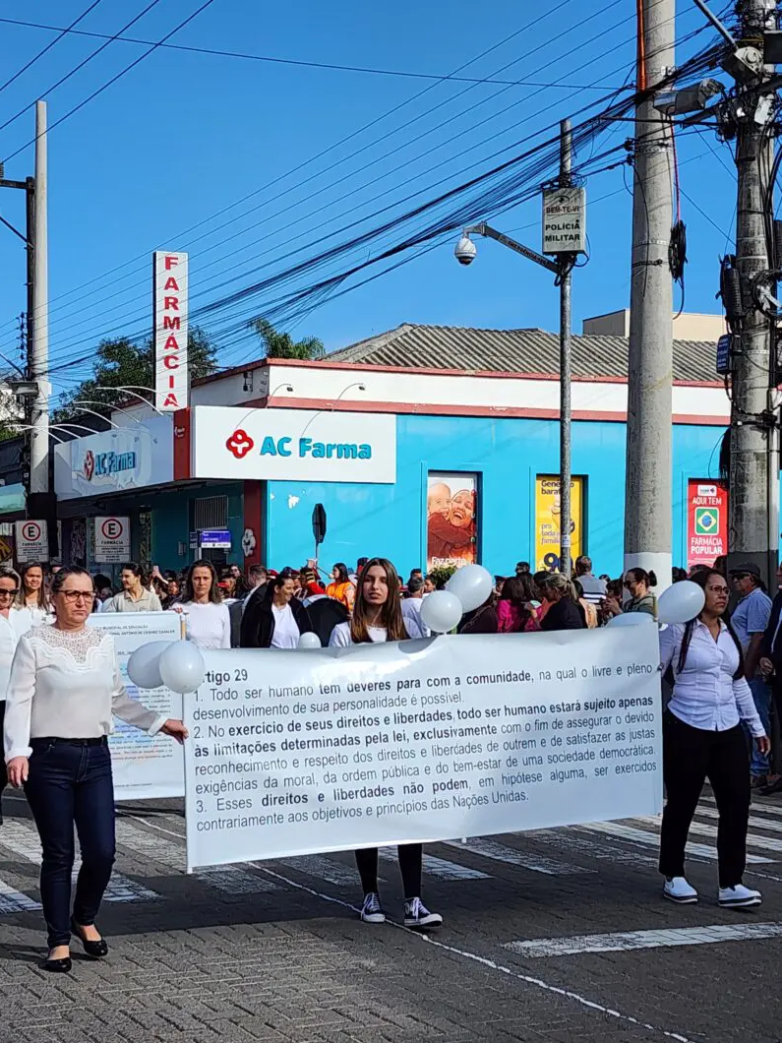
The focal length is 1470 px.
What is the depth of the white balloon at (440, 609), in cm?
735.9
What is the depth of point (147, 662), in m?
6.89
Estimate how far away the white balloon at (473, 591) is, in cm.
765.2
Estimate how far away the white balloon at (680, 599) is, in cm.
789.5
